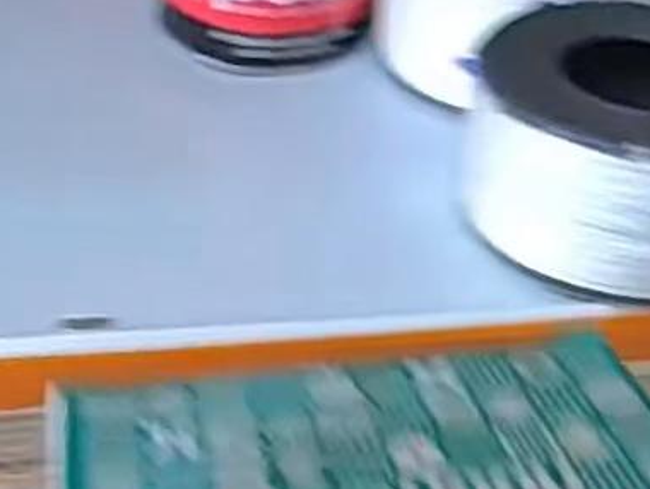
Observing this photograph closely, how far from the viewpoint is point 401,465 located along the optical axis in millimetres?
156

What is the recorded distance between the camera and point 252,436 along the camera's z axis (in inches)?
6.30

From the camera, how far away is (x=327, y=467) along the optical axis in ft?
0.509

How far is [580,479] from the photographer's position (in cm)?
15.4

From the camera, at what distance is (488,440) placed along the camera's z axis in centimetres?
16.1

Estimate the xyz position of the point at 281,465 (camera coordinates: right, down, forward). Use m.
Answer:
(-0.006, 0.028, 0.155)

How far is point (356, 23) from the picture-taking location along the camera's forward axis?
1.240ft

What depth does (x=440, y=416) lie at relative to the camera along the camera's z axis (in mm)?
166

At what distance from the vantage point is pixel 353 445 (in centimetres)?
15.9

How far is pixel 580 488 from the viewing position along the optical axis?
15.3cm
